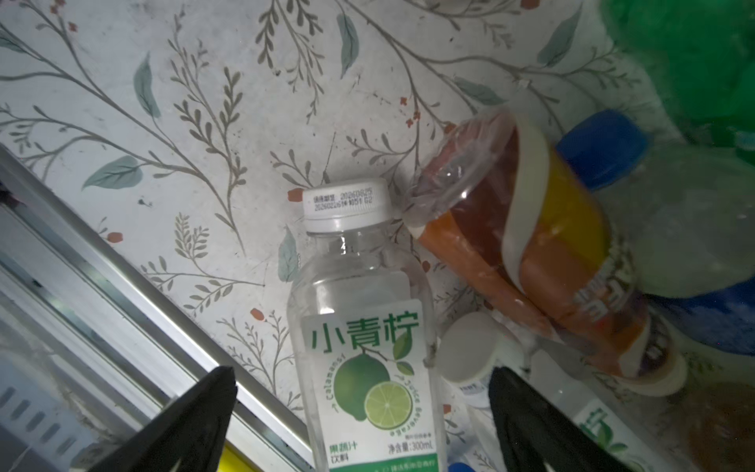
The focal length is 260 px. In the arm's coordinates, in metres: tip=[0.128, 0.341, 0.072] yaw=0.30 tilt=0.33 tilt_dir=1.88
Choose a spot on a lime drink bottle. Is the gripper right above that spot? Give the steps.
Lime drink bottle: pixel (360, 300)
Where the gripper would land: (361, 348)
Error right in the image ≈ 0.000 m
Error up in the image ≈ 0.021 m
Image right, in the arm's axes = (cos(yaw), sin(yaw)) = (cos(0.30), sin(0.30)) = (0.955, 0.296)
Image up, in the arm's axes = (-sin(yaw), cos(yaw)) = (-0.296, 0.955)
Move = error right × image right + error up × image up = 0.000 × (0.955, 0.296) + 0.021 × (-0.296, 0.955) = (-0.006, 0.020) m
Target = tip + move = (0.128, 0.341) + (-0.006, 0.020) = (0.122, 0.361) m
Length of the move = √((-0.006)² + 0.020²) = 0.021 m
Lined up (within 0.02 m)? 0.021 ≥ 0.02, so no
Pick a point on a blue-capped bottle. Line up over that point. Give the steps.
Blue-capped bottle: pixel (674, 192)
Where the gripper would land: (361, 348)
Error right in the image ≈ 0.170 m
Error up in the image ≈ 0.063 m
Image right, in the arm's axes = (cos(yaw), sin(yaw)) = (cos(0.30), sin(0.30)) = (0.955, 0.296)
Image up, in the arm's axes = (-sin(yaw), cos(yaw)) = (-0.296, 0.955)
Move = error right × image right + error up × image up = 0.170 × (0.955, 0.296) + 0.063 × (-0.296, 0.955) = (0.144, 0.110) m
Target = tip + move = (0.128, 0.341) + (0.144, 0.110) = (0.272, 0.451) m
Length of the move = √(0.144² + 0.110²) = 0.181 m
Lined up to begin with (within 0.02 m)? 0.181 ≥ 0.02, so no
